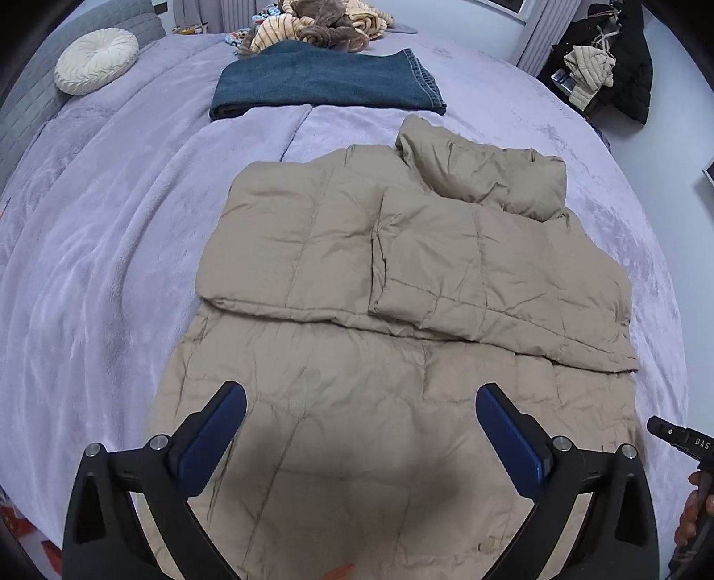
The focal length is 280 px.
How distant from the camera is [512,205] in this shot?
270 mm

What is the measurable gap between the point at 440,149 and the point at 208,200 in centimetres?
27.1

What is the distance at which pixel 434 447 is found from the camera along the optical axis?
0.16m

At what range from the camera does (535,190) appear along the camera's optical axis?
26.4cm

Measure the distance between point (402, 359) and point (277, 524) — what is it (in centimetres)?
16.0

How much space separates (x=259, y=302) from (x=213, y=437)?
0.439 feet

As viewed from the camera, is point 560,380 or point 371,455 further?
point 560,380

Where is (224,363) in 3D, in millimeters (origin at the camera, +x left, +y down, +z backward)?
(103, 45, -190)

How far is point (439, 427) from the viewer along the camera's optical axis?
17.1 cm

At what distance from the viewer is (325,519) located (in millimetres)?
150

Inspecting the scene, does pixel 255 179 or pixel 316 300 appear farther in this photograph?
pixel 255 179

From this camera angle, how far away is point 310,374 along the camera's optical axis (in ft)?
0.63

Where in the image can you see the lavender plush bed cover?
(111, 267)

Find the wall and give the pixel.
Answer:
(673, 119)

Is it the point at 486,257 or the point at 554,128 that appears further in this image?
the point at 554,128

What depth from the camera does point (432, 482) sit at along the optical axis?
0.15 m

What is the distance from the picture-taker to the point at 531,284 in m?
0.22

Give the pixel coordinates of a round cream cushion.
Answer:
(96, 60)

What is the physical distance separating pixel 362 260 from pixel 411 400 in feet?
0.38

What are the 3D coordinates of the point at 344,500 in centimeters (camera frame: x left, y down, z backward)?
(1.1, 13.6, -15.6)
